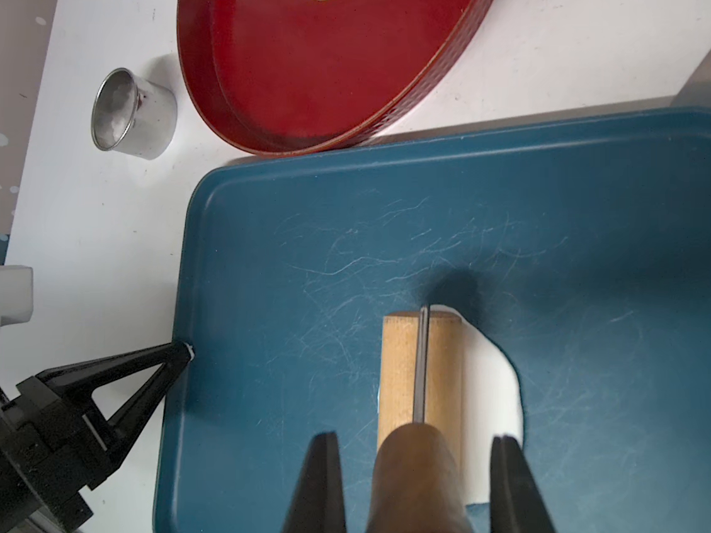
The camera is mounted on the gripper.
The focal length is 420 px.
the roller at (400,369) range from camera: 19.0 centimetres
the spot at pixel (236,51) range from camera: 36.6 centimetres
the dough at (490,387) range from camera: 20.7 centimetres
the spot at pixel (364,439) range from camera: 25.8 centimetres
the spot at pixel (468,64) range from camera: 23.1 centimetres
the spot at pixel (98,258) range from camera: 48.1 centimetres
